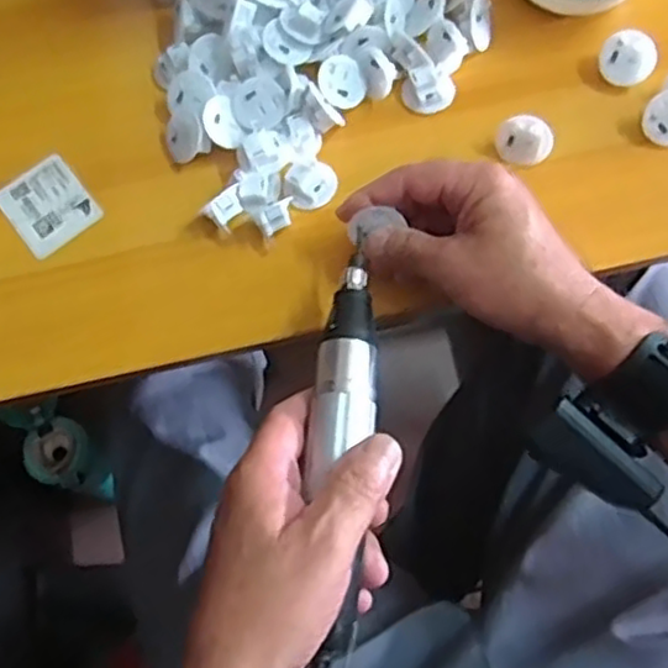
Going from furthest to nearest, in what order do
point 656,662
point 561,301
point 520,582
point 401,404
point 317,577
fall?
point 401,404, point 520,582, point 656,662, point 561,301, point 317,577

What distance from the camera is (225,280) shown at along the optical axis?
1.564ft

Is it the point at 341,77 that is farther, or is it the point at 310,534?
the point at 341,77

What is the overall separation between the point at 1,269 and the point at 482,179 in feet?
0.967

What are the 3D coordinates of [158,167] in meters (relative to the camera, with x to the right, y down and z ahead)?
(-0.112, -0.107, 0.501)

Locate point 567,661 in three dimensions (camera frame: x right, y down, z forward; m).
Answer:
(0.133, 0.186, 0.471)

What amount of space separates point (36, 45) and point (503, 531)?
0.477m

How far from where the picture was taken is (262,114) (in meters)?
0.489

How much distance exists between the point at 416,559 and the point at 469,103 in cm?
39.1

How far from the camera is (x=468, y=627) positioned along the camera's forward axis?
522 mm

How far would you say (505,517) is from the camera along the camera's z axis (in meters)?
0.582

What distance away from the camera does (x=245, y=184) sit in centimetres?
47.9

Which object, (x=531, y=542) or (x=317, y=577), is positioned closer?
(x=317, y=577)

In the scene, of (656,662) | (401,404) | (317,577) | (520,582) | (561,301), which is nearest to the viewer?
(317,577)

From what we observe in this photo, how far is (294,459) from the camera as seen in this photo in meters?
0.379

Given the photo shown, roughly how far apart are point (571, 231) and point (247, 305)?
0.211 metres

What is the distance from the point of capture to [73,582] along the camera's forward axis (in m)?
0.811

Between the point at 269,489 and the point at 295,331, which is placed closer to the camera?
the point at 269,489

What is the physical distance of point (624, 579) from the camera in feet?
1.697

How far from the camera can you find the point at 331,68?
1.617ft

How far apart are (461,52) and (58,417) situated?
50.4cm

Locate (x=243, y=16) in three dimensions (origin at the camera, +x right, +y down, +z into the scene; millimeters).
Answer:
(-57, -200, 490)

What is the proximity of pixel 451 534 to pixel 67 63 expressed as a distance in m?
0.480
